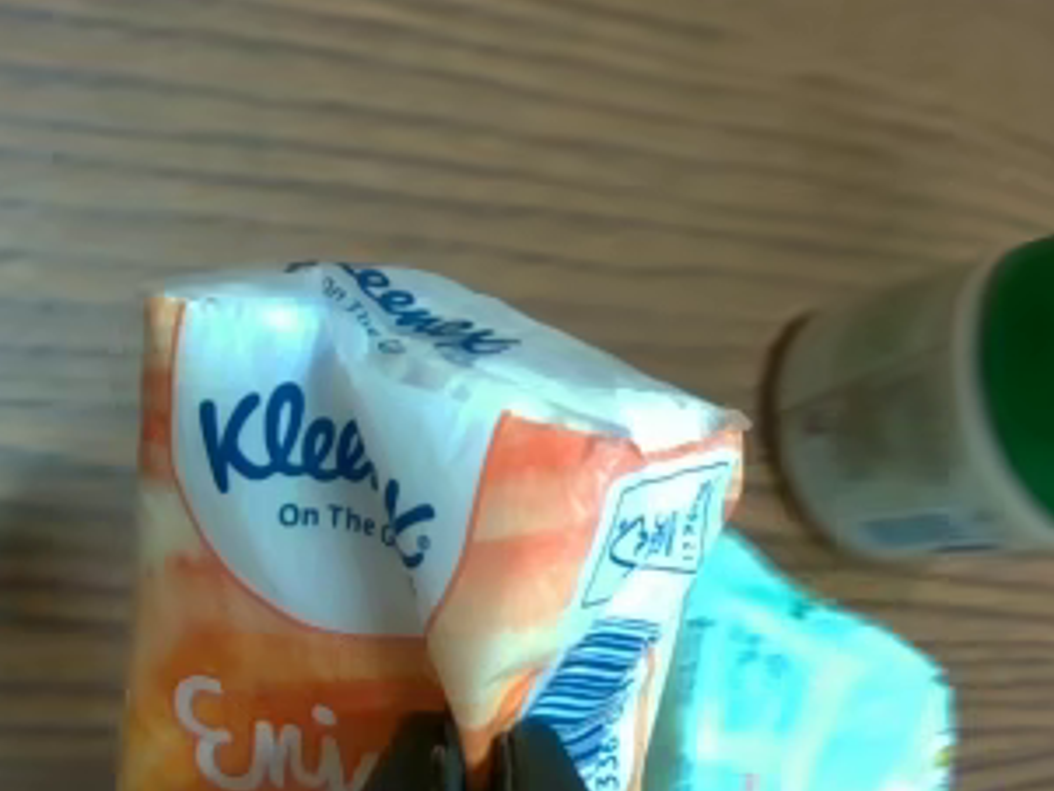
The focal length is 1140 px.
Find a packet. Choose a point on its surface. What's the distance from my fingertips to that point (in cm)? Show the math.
Where the fingertips would meet: at (488, 779), depth ≈ 9.5 cm
Packet: at (435, 502), depth ≈ 9.2 cm
Ahead = object depth - fingertip depth = 9.2 - 9.5 = -0.3 cm
Right of the fingertips ≈ -0.4 cm
Down from the fingertips ≈ -2.4 cm
Distance = √(ahead² + right² + down²) = √((-0.3)² + (-0.4)² + (-2.4)²) = 2.5 cm
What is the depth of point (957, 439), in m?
0.233
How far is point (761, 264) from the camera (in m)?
0.293
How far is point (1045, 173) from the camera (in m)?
0.377
